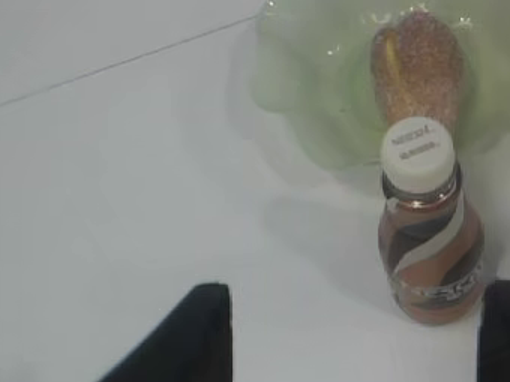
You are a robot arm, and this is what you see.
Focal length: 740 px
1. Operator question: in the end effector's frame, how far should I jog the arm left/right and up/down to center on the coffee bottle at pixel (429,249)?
Right by 4.0 cm and down by 10.7 cm.
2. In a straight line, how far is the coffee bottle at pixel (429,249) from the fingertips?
24.6 cm.
